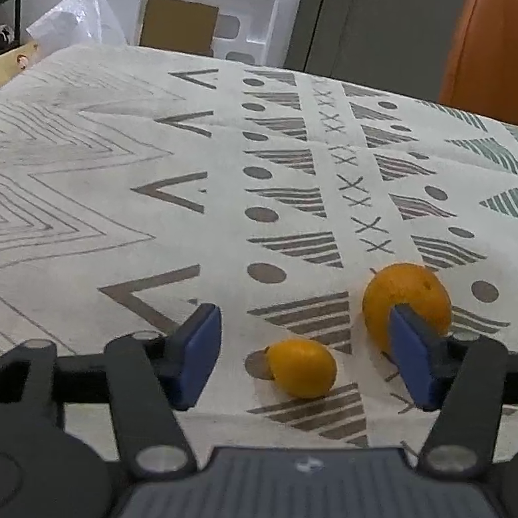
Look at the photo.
To move the orange located at 410,285 farther from the frame's centre, would a left or right pan of the camera help?
Answer:
Left
If the orange located at 410,285 slides right in the image, does the sideways gap between it and the small yellow fruit located at 303,366 get smaller?
Answer:
No
Reading the image line by line, starting at the top like a page of text, which of the orange located at 410,285 or the small yellow fruit located at 303,366 comes earlier?
Answer:
The orange
